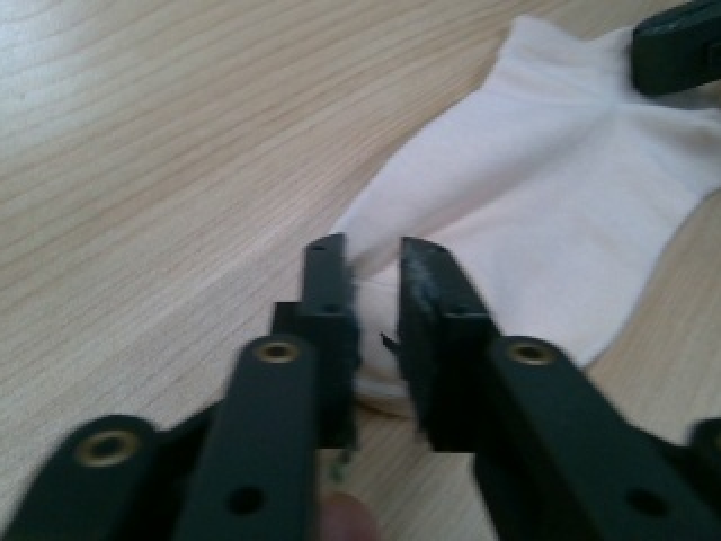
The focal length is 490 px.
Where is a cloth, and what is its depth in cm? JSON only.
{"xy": [550, 179], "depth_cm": 14.5}
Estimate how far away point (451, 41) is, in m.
0.179
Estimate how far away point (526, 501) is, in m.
0.060
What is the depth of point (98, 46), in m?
0.138
